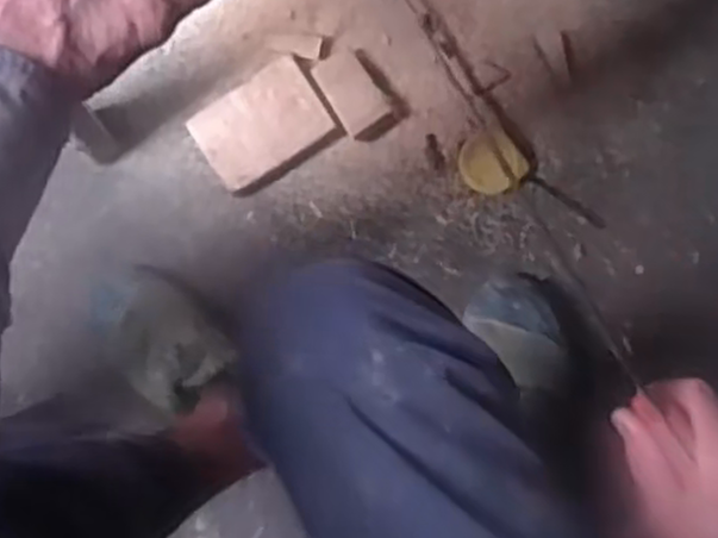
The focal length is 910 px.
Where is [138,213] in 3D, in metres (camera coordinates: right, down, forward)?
(-0.219, -0.055, 0.900)

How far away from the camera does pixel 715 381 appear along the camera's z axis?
0.83 meters

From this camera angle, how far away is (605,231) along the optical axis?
0.84 metres

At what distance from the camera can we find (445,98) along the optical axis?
2.793 ft

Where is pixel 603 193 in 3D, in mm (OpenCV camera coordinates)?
(226, -70, 843)

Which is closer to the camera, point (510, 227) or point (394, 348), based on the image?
point (394, 348)

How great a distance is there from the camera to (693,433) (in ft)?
1.49

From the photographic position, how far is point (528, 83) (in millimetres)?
844

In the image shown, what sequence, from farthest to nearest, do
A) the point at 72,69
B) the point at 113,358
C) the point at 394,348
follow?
1. the point at 113,358
2. the point at 394,348
3. the point at 72,69

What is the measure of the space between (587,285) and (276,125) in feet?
1.07

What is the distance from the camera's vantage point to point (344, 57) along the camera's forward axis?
0.85 meters

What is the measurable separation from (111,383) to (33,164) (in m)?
0.57

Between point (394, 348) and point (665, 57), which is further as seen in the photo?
point (665, 57)

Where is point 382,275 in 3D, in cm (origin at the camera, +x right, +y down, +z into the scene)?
(1.2, 0.3, 43.9)

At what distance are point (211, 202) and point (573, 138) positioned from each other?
1.156 ft

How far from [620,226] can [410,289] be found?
452 millimetres

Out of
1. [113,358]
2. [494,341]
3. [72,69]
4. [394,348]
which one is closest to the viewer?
[72,69]

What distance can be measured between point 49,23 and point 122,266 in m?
0.57

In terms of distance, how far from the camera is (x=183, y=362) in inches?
30.93

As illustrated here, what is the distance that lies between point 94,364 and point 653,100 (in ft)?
1.96

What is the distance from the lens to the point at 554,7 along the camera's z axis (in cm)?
84.1

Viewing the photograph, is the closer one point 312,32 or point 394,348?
point 394,348

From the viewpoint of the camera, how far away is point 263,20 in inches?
34.19
